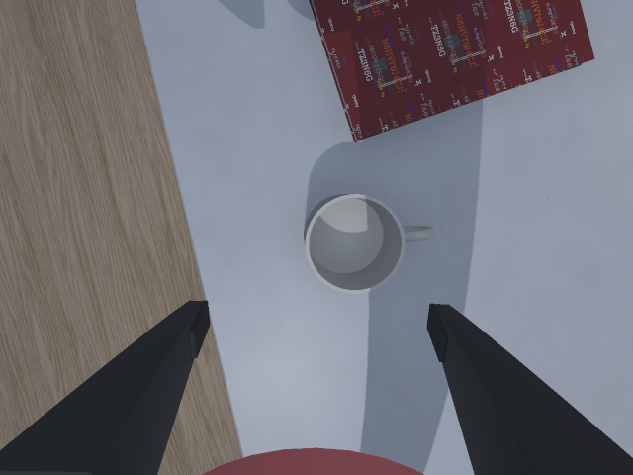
### So how far away from us is the book at [441, 52] in this picture? Roughly is fine. Reply in plain English.
In this image, the depth of the book at [441, 52] is roughly 17 in.

### So how far away from us is the mug at [357, 241] in this picture? Roughly is fine. Reply in plain English.
In this image, the depth of the mug at [357, 241] is roughly 18 in.

### So how far away from us is pixel [364, 60] in this picture? Roughly is fine. Reply in plain English.
In this image, the depth of pixel [364, 60] is roughly 17 in.

### So how far away from us is pixel [36, 7] in this picture? Roughly is fine. Reply in plain English.
In this image, the depth of pixel [36, 7] is roughly 42 in.

### So how far away from us is pixel [343, 29] in this picture? Roughly is fine. Reply in plain English.
In this image, the depth of pixel [343, 29] is roughly 17 in.

### So how far away from us is pixel [402, 219] in this picture? Roughly is fine. Reply in plain English.
In this image, the depth of pixel [402, 219] is roughly 18 in.

